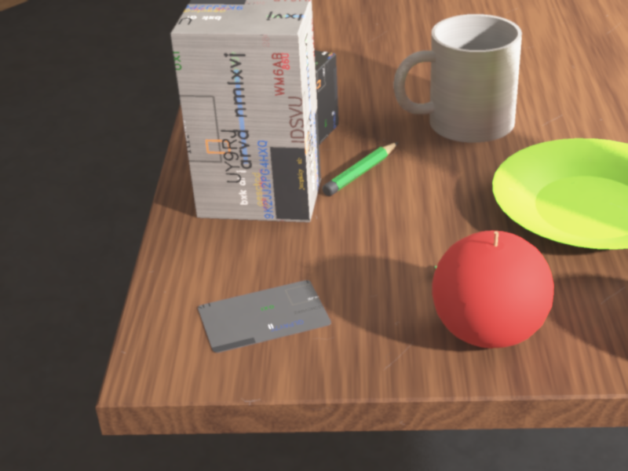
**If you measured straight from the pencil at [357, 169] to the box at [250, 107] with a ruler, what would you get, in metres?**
approx. 0.138 m

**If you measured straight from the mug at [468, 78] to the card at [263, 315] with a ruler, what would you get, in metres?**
approx. 0.296 m

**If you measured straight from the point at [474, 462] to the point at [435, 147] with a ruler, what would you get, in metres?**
approx. 0.780 m

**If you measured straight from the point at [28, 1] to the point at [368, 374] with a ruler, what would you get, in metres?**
approx. 2.767 m

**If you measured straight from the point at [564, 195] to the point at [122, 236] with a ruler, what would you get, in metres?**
approx. 1.389 m

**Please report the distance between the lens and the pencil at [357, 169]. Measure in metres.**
approx. 0.846 m

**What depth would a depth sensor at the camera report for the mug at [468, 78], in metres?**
approx. 0.855 m

